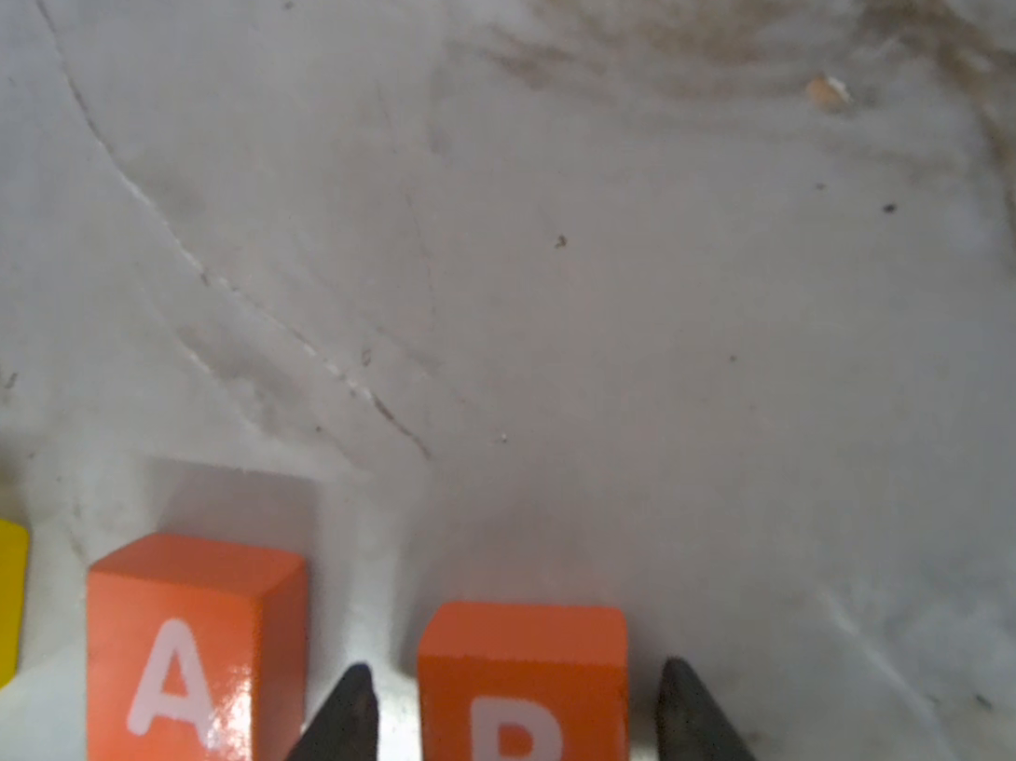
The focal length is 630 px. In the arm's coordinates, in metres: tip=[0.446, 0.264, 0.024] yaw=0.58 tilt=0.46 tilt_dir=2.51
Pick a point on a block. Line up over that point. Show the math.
Block: pixel (522, 667)
Spot straight below the gripper: (521, 697)
Error right in the image ~ 0.002 m
Error up in the image ~ 0.008 m
Image right, in the arm's axes = (cos(yaw), sin(yaw)) = (cos(0.58), sin(0.58)) = (0.836, 0.548)
Image up, in the arm's axes = (-sin(yaw), cos(yaw)) = (-0.548, 0.836)
Move = error right * image right + error up * image up = 0.002 * (0.836, 0.548) + 0.008 * (-0.548, 0.836) = (-0.003, 0.008) m
Goal = tip + move = (0.446, 0.264) + (-0.003, 0.008) = (0.443, 0.272) m
Distance to move = sqrt((-0.003)**2 + 0.008**2) = 0.009 m
Lined up before the move (within 0.02 m)? 0.009 < 0.02, so yes
